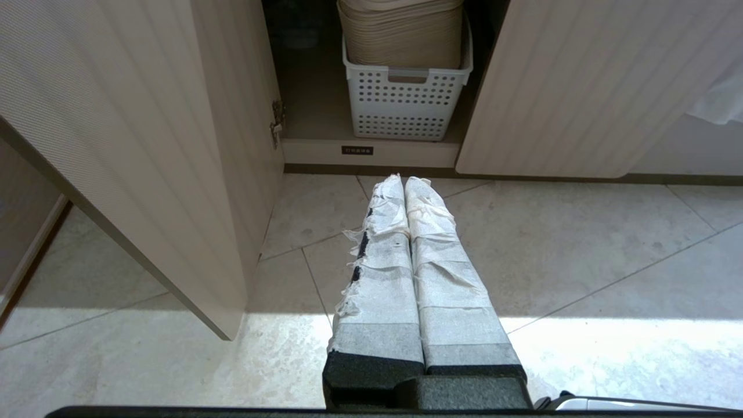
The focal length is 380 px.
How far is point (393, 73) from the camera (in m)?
0.76
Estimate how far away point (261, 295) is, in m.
0.78
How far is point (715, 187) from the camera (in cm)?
96.6
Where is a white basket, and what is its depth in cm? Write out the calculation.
Position in the image: (401, 111)
Opposite edges: (349, 95), (468, 77)
Size in the image = sqrt((468 - 349)^2 + (95 - 77)^2) = 120 px
Real size ≈ 24.8 cm
Depth = focal length * real size / size in the image = 380 * 24.8 / 120 = 78.5 cm
